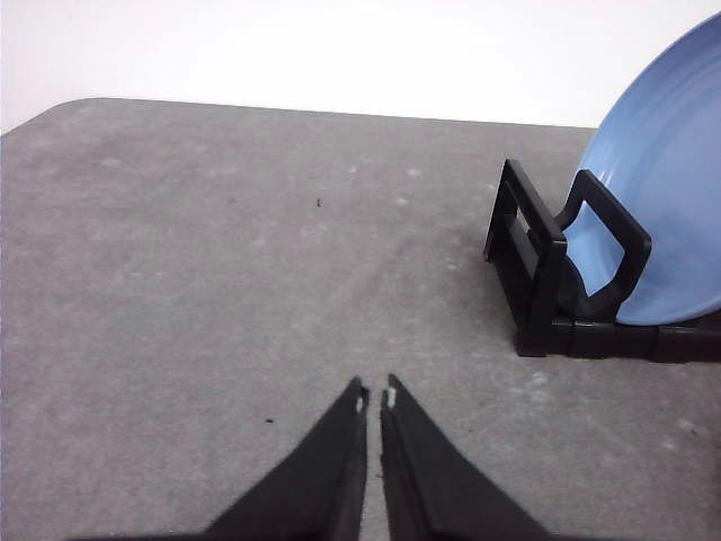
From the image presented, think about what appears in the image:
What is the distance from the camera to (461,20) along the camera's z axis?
64.9 cm

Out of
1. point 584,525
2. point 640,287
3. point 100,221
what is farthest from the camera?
point 100,221

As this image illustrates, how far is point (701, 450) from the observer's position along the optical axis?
260 mm

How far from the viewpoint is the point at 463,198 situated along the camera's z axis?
1.640 feet

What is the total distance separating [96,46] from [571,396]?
70.4 cm

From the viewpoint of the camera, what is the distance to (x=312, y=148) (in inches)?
23.24

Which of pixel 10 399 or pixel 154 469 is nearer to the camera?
pixel 154 469

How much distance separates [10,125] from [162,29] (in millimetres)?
270

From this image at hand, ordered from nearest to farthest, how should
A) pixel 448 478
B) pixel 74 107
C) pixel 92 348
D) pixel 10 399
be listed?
1. pixel 448 478
2. pixel 10 399
3. pixel 92 348
4. pixel 74 107

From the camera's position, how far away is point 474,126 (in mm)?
700

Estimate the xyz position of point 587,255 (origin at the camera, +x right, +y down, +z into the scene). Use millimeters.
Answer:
(149, -10, 361)

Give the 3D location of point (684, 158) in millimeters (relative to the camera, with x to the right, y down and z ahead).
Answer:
(206, -74, 344)

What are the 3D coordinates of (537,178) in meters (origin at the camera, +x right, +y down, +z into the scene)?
(0.176, -0.099, 0.556)

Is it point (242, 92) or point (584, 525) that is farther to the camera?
point (242, 92)

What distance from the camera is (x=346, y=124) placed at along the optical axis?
0.669 meters

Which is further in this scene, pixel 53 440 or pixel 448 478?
pixel 53 440

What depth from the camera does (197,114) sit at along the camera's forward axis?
2.186ft

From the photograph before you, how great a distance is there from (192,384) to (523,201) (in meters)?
0.229

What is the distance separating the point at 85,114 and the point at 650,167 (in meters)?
0.630

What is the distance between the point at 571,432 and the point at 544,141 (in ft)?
1.599

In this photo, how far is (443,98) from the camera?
0.702 meters

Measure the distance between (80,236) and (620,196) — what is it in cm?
40.9

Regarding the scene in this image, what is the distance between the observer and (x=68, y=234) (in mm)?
396
